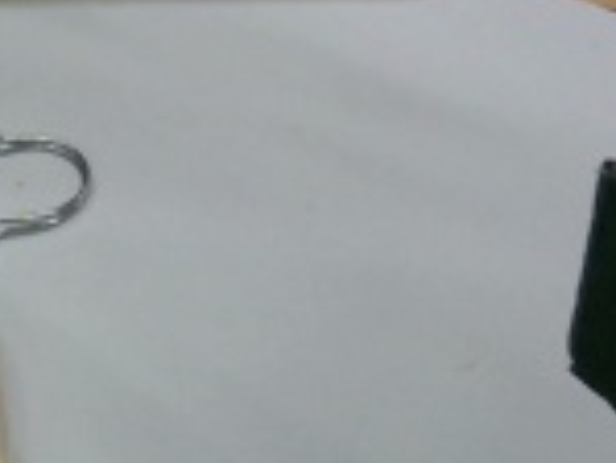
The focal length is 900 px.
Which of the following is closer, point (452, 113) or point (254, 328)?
point (254, 328)

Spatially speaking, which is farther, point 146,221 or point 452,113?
point 452,113

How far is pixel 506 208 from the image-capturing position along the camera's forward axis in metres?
0.352

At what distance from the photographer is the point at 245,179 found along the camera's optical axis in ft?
1.141

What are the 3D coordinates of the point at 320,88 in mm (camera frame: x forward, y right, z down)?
(389, 4, -61)

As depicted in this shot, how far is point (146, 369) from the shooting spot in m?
0.287

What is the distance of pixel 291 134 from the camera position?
0.369m

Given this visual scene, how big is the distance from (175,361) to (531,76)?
209 millimetres

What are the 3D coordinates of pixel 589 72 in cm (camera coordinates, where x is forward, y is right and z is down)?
(41.3, 11.8, -6.9)

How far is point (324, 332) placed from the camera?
305mm

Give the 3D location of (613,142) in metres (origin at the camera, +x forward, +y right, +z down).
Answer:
(0.382, 0.117, -0.036)

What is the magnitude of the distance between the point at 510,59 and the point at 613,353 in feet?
1.088

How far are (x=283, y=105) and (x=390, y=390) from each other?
13.8cm

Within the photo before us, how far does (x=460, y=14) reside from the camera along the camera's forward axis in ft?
1.428

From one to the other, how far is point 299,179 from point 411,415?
103mm

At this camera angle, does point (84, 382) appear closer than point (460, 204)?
Yes

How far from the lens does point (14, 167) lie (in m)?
0.339

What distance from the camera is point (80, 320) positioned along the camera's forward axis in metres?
0.296

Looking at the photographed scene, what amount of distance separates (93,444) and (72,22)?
0.717 ft

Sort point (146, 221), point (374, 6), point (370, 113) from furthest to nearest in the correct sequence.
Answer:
point (374, 6), point (370, 113), point (146, 221)

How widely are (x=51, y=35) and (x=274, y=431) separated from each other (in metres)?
0.220

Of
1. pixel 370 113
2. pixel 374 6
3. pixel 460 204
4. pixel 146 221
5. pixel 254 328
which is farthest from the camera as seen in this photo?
pixel 374 6

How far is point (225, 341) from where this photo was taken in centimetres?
29.8
